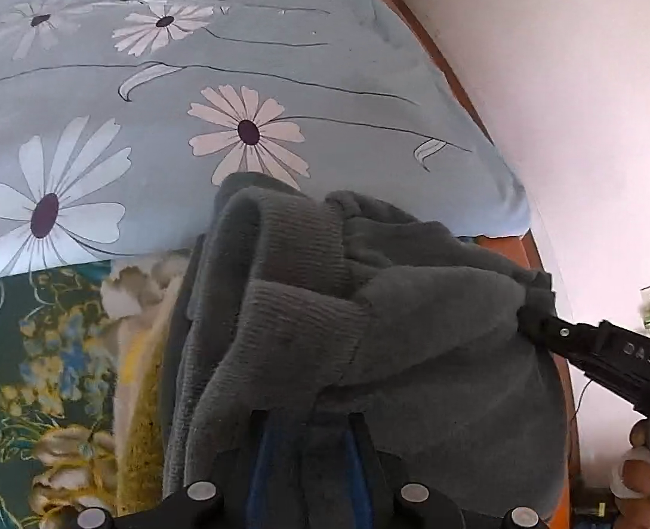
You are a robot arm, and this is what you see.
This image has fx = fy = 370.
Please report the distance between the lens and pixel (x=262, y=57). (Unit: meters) around 0.423 meters
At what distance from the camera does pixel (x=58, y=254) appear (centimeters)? around 27.1 centimeters
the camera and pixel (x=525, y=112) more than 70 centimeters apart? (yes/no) yes
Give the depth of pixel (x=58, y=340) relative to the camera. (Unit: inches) around 10.4 inches
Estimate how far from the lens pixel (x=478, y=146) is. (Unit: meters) around 0.529 meters
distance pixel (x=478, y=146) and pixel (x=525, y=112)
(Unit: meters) around 1.134 meters
